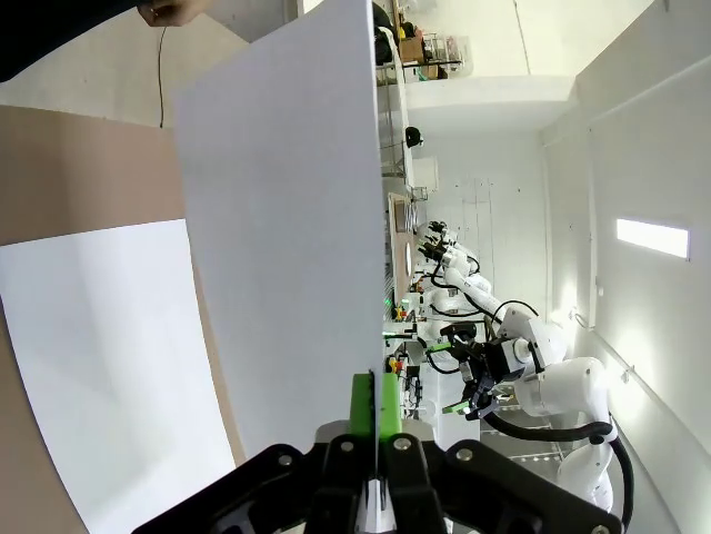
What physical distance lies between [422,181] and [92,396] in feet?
14.827

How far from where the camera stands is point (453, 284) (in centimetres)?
227.0

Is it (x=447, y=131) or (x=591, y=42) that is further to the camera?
(x=447, y=131)

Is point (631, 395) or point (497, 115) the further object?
point (497, 115)

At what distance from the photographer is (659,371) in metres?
2.270

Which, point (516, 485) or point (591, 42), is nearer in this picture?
point (516, 485)

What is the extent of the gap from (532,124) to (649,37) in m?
2.365

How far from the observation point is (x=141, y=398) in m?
0.287

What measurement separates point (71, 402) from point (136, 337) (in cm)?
8.3

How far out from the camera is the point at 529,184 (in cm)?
461.4

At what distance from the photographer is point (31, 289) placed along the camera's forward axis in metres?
0.195

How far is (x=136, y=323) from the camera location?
0.292 metres

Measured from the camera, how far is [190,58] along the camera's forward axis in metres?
1.607

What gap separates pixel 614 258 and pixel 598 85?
153.4cm

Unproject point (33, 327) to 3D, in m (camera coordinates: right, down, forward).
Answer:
(-0.201, 0.035, 0.194)

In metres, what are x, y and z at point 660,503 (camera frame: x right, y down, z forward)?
(2.266, 1.706, 1.962)

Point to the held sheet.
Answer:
[290,234]

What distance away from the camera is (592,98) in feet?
9.669
